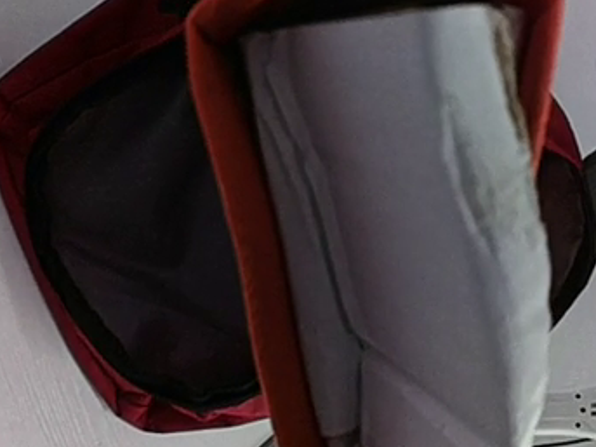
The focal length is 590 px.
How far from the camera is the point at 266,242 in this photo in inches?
2.44

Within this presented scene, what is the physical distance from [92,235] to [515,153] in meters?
0.372

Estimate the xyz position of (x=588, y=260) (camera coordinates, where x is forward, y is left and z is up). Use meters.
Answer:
(0.328, -0.174, -0.026)

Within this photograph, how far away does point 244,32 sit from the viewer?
58 millimetres

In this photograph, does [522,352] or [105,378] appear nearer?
[522,352]

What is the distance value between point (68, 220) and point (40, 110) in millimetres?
89

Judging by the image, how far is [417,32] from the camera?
0.045m

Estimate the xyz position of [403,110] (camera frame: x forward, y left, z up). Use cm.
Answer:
(4.7, -0.9, 0.9)

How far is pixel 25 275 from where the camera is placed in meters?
0.435

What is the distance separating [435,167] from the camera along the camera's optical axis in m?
0.047

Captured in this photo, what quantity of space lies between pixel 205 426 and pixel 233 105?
0.497m

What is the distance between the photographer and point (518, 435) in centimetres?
5.2

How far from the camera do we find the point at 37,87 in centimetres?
40.4

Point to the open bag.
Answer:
(120, 246)

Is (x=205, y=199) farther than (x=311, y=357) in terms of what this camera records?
Yes

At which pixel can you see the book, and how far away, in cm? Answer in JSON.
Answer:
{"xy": [417, 261], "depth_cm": 5.1}

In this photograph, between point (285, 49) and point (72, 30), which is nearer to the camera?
point (285, 49)

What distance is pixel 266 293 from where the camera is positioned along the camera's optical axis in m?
0.063
